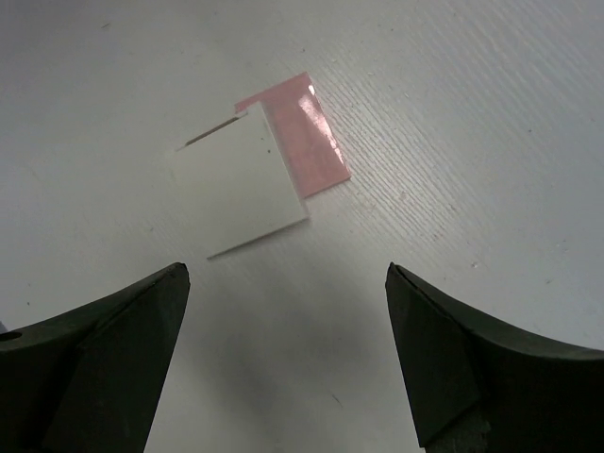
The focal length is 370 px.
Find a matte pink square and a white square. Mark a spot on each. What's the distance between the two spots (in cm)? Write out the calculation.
Matte pink square: at (293, 108), depth ≈ 23.7 cm
White square: at (233, 170), depth ≈ 23.0 cm
Gap in the image plane ≈ 5.5 cm
Depth gap = 23.7 − 23.0 = 0.7 cm
Total distance = √(gap in the image plane² + depth gap²) = √(5.5² + 0.7²) = 5.5 cm
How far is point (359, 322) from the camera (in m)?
0.247
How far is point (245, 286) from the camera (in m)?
0.252
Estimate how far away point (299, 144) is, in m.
0.235
